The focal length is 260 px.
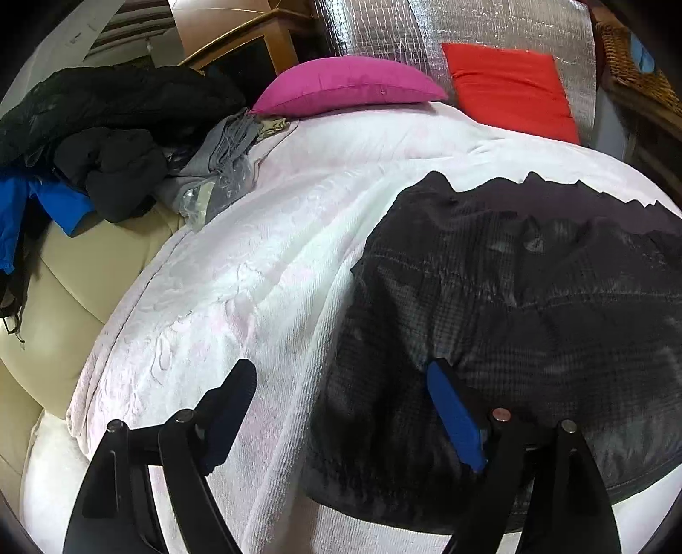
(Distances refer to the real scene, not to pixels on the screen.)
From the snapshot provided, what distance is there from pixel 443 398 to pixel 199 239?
0.438 m

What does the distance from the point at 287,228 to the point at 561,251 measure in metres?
0.295

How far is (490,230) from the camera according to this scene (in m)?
0.155

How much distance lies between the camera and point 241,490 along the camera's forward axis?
0.128 metres

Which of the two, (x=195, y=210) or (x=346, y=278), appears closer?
(x=346, y=278)

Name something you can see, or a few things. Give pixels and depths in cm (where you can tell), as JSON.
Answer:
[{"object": "silver panel", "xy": [469, 25]}, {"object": "large dark checked garment", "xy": [511, 323], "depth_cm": 11.0}, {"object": "magenta pillow", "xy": [345, 85], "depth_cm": 38.3}, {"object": "red cushion", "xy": [511, 85]}, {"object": "white blanket", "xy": [239, 272], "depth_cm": 28.4}]

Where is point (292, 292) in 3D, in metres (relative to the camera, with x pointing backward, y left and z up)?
(-0.234, 0.043, 0.000)

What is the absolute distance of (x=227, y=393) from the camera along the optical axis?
0.081 m

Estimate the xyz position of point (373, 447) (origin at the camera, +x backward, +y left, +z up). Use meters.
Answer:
(-0.089, -0.013, -0.060)

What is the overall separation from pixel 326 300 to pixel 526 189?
250 mm

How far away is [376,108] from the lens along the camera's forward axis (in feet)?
1.436

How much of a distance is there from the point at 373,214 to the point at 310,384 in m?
0.204

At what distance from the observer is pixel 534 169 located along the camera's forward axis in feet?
1.006

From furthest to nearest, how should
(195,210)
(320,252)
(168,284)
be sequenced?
(195,210)
(168,284)
(320,252)

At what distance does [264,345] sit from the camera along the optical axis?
202mm

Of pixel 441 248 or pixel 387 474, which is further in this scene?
pixel 441 248

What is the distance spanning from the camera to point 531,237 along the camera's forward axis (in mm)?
154

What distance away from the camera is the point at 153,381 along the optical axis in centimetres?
21.4
